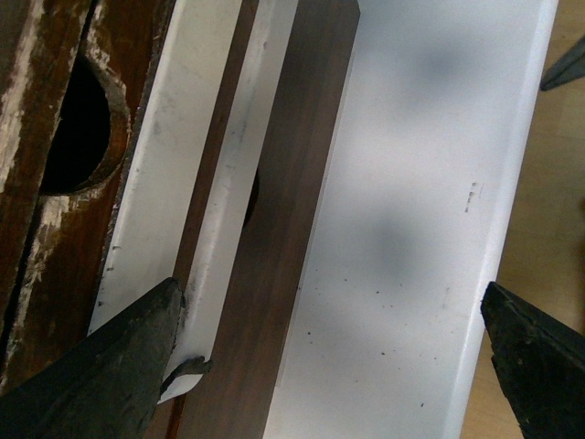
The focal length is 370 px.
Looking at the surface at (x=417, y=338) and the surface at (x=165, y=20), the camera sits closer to the surface at (x=165, y=20).
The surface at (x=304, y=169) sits 9.6 inches from the camera.
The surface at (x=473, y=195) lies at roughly 9.3 inches from the camera.
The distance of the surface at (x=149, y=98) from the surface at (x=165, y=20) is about 0.9 inches.
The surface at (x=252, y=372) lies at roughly 9.2 inches from the camera.
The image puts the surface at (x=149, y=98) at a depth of 4.2 inches.
